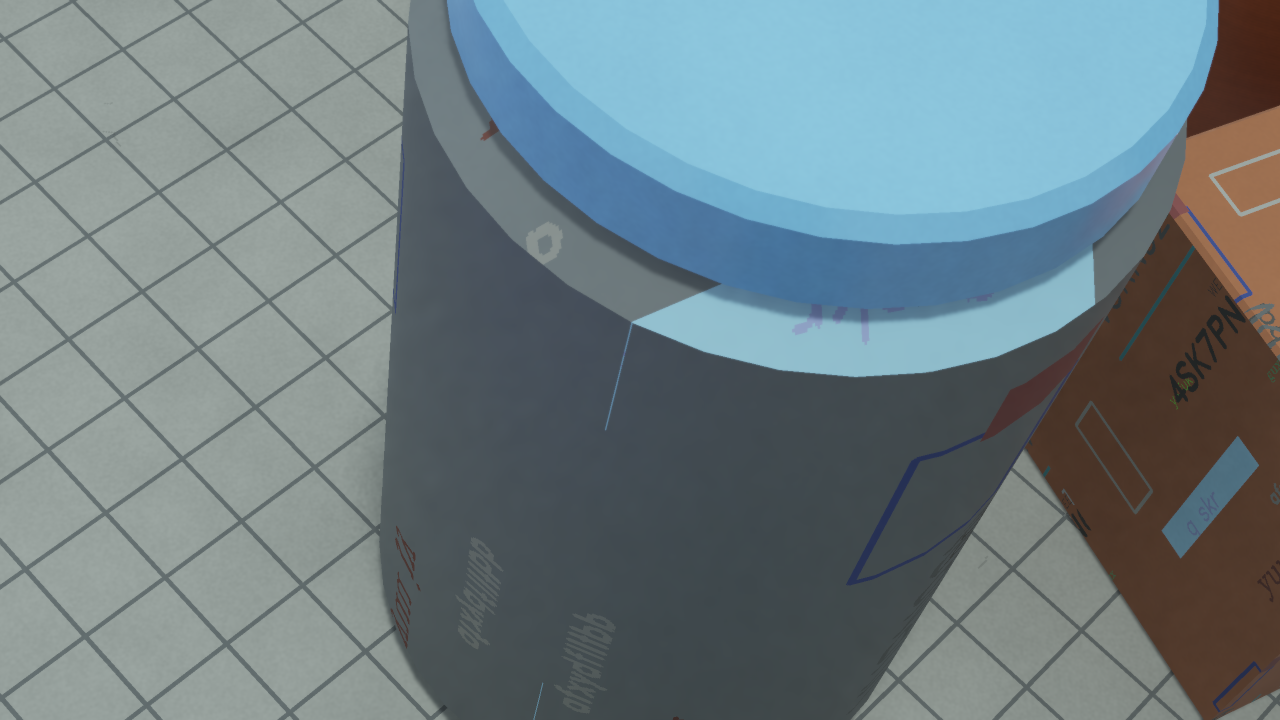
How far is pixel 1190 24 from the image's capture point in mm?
199

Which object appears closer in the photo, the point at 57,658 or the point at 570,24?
the point at 570,24

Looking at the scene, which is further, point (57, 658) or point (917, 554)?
point (57, 658)

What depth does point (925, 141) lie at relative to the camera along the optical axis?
185 millimetres

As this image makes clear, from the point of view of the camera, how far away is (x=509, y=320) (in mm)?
208

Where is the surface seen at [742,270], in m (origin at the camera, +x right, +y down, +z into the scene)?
(0.010, -0.009, 0.186)

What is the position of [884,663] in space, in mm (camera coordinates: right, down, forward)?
(37, 46, 290)

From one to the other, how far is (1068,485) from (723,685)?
4.12 inches

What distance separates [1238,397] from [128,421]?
18.2 centimetres

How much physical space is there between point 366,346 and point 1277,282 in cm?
15.5

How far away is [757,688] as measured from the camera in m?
0.264

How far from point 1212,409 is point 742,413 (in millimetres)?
123

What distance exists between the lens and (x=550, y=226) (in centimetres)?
19.5

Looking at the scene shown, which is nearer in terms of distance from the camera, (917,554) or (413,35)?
(413,35)

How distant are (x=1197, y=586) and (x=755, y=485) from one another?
130 millimetres

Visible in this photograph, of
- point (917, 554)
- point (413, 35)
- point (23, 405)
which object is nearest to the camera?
point (413, 35)

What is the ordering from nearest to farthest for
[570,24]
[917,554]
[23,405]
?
[570,24], [917,554], [23,405]

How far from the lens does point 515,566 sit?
0.817 ft

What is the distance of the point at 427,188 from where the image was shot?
8.35 inches

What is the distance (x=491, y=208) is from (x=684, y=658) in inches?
3.18

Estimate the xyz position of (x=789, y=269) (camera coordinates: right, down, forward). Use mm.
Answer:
(14, -9, 185)

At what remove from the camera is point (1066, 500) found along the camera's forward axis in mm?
343

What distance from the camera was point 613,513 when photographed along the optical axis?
226mm
